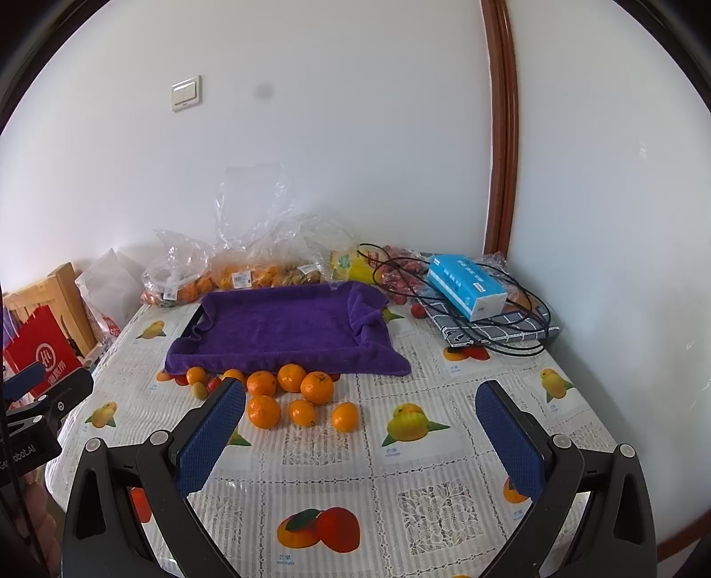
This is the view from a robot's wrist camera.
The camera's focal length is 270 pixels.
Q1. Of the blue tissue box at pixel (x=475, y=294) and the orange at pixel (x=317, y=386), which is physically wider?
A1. the blue tissue box

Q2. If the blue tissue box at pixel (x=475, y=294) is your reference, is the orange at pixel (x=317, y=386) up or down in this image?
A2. down

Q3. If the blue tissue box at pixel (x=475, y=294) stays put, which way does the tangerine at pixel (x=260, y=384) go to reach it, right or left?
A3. right

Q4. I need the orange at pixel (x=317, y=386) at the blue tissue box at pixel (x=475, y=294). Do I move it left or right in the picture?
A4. right

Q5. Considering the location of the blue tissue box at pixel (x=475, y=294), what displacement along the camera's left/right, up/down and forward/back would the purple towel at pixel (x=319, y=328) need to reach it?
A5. 270 millimeters to the right, 60 millimeters up, 35 millimeters back

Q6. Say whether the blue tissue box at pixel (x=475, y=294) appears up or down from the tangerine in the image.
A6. up

